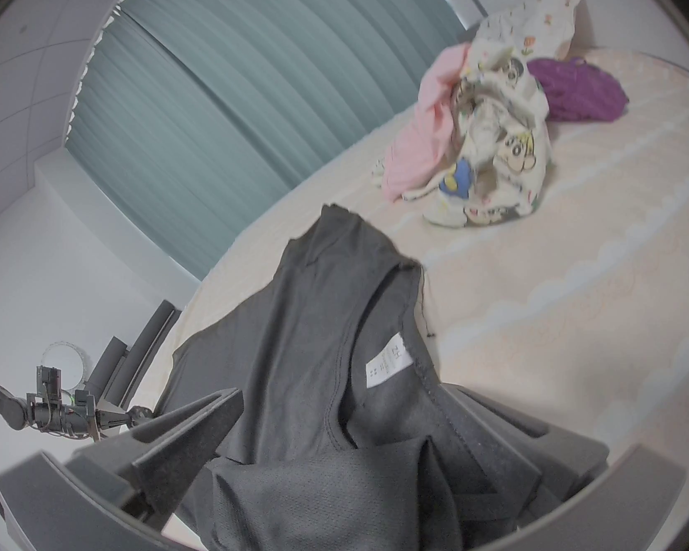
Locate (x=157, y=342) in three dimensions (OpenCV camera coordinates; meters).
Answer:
(-1.835, 0.643, 1.610)

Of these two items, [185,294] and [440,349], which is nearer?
[440,349]

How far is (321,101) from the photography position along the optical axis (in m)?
1.159

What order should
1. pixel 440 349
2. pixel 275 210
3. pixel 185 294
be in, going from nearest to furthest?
pixel 440 349 < pixel 275 210 < pixel 185 294

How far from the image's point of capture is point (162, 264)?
1924 mm

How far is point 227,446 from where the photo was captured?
149 mm

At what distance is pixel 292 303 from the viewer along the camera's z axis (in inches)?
10.33

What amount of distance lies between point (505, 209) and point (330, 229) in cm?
21.2

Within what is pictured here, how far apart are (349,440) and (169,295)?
8.666 ft

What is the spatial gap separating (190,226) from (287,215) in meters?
1.773

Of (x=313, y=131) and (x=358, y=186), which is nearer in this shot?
(x=358, y=186)

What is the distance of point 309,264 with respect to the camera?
30.3cm

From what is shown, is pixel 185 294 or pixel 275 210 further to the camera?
pixel 185 294

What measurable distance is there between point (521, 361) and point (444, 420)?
0.162ft

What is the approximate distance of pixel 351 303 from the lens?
0.189 m

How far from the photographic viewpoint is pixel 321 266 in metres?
0.272

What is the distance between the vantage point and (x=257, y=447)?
13.6 cm

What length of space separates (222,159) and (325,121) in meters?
0.847

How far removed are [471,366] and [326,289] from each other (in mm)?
161

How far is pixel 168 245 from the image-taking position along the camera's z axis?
1.961m

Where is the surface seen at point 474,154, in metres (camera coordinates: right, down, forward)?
(0.116, -0.107, 0.161)

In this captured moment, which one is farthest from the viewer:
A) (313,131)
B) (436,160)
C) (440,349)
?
(313,131)

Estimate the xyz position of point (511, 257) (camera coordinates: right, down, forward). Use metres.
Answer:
(0.116, -0.013, 0.128)
